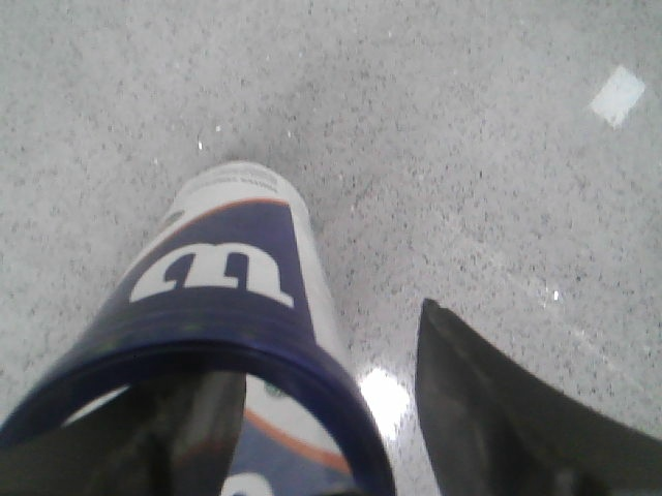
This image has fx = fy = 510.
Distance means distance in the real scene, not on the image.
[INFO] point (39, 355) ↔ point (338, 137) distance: 215mm
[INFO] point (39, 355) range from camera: 282mm
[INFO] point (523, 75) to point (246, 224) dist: 276mm
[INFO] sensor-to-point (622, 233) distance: 336mm
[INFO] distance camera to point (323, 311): 126mm
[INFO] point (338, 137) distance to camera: 329mm
